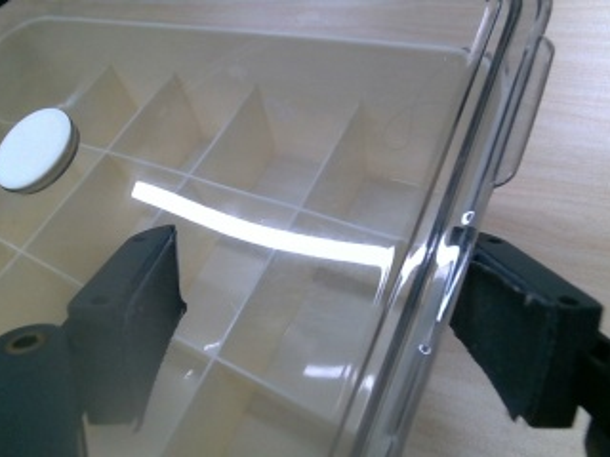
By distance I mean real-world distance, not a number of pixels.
### How distant is the spot at pixel column 502, row 214 from the spot at pixel column 330, row 99?
3.8 inches

### Does the spot at pixel column 502, row 214 or the spot at pixel column 58, row 362 sit farther from the camera?
the spot at pixel column 502, row 214

### depth from camera for the spot at pixel column 330, row 99
7.7 inches

### Depth reading at the spot at pixel column 283, row 94?
8.0 inches

### Camera distance of the spot at pixel column 420, row 117?
7.1 inches

### Which one is less deep in the scene, the spot at pixel column 593, row 419 or the spot at pixel column 250, row 61?
the spot at pixel column 593, row 419

### Estimate the real-world distance between the spot at pixel column 283, row 94 and the spot at pixel column 420, row 117.
2.6 inches

### The spot at pixel column 593, row 419 is how far from the spot at pixel column 250, row 61?
7.3 inches

